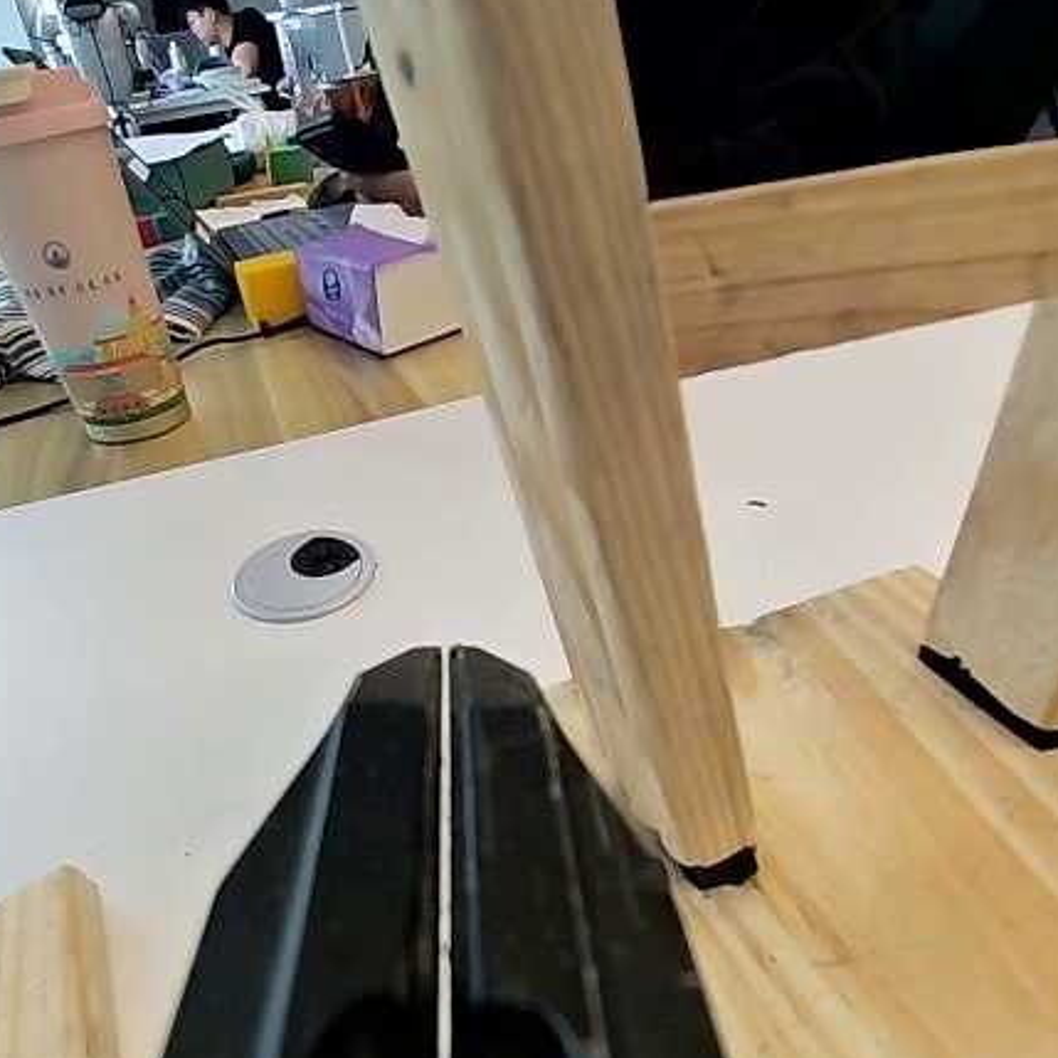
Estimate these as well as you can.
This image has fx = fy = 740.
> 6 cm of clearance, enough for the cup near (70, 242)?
no
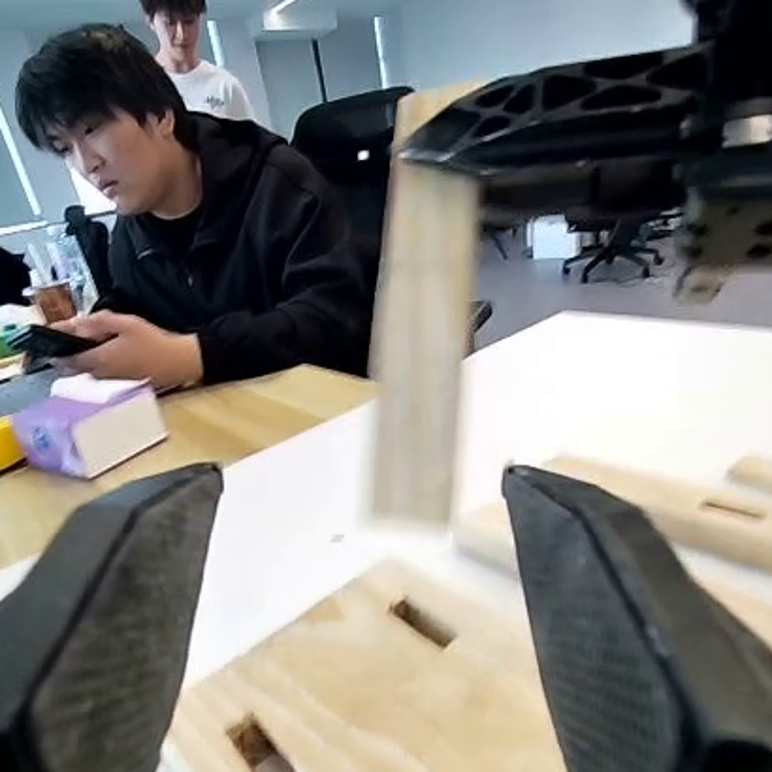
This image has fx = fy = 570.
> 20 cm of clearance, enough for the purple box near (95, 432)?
yes
